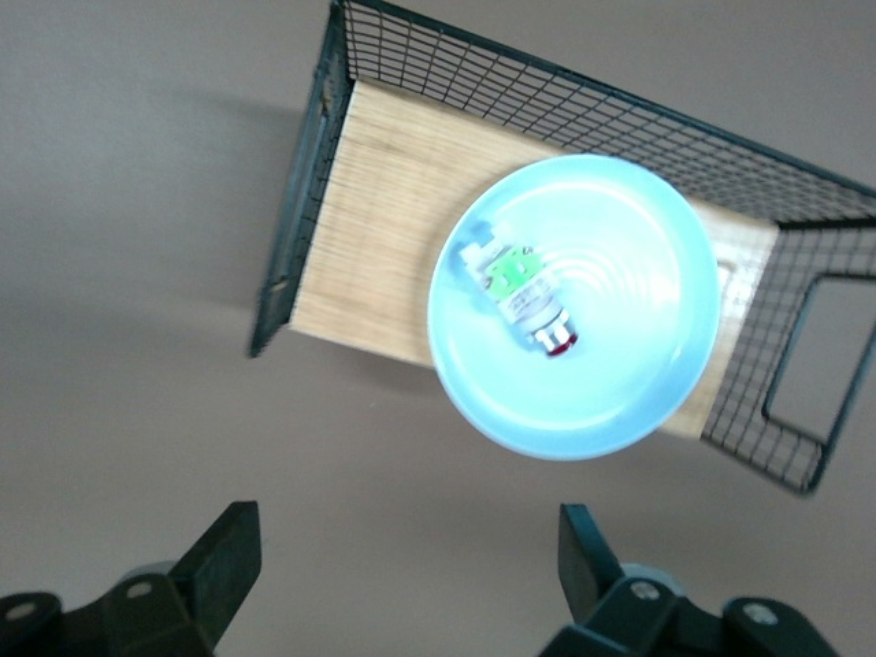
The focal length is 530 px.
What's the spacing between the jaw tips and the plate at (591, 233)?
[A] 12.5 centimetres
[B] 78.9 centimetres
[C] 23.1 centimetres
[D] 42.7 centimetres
[C] 23.1 centimetres
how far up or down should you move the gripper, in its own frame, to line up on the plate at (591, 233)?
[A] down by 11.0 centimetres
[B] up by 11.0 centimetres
[B] up by 11.0 centimetres
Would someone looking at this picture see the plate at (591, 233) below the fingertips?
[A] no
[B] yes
[A] no
